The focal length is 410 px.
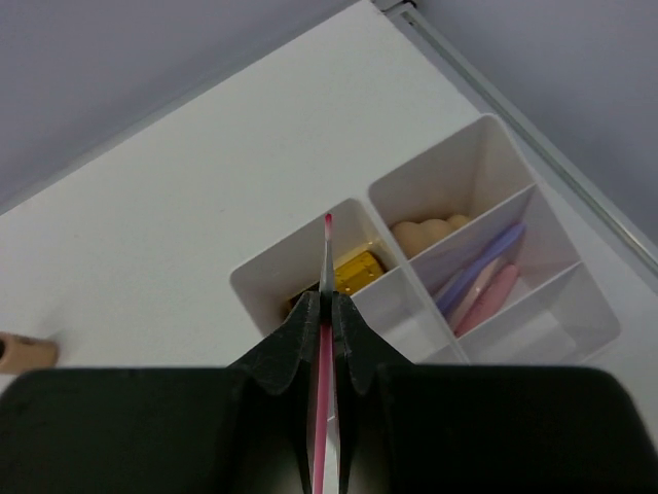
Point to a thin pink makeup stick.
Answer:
(329, 243)

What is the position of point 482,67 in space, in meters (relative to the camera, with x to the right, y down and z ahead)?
(0.175, -0.198, 0.447)

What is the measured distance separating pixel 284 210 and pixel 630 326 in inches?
12.02

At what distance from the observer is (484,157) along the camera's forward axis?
0.900 feet

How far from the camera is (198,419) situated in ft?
0.12

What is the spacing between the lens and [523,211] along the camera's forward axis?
26.9 centimetres

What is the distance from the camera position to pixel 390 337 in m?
0.33

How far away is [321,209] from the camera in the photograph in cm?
39.6

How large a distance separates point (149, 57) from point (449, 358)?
45.1 cm

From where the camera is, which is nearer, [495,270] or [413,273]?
[413,273]

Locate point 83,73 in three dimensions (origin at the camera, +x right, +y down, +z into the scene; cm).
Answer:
(-26.5, -18.8, 44.0)

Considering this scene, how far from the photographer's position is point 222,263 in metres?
0.40

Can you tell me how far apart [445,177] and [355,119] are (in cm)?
17.7

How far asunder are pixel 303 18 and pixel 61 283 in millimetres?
422

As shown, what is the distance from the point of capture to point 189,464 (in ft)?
0.11

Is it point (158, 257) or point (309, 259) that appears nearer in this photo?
point (309, 259)

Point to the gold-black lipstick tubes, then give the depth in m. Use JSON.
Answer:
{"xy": [355, 270], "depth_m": 0.302}

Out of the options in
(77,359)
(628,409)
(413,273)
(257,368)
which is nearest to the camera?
(628,409)

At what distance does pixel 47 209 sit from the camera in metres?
0.47
